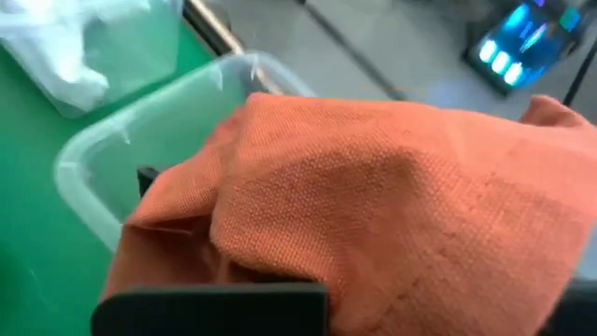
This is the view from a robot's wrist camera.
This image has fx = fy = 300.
Quick one: the spot at pixel (538,21) nearer the lens than the spot at pixel (71,96)? (Y/N)

N

How much extra depth does the spot at pixel (56,232) have over the spot at pixel (171,105)? Measure in m.

0.058 m

Give me the direct distance from the spot at pixel (171,105) to the spot at pixel (434,90). Measure in m.

2.101 m

Now determine: the spot at pixel (434,90) or the spot at pixel (108,134), which is farther from the camera?

the spot at pixel (434,90)

What's the camera depth reading for the spot at pixel (420,31)? Measure in m.

2.286 m

How far apart are the spot at pixel (108,134) and the spot at pixel (538,21) in real space, point to point? Measure in m.

2.537 m

The spot at pixel (420,31) is how far from the spot at pixel (56,232)? Measure in m.

2.552 m

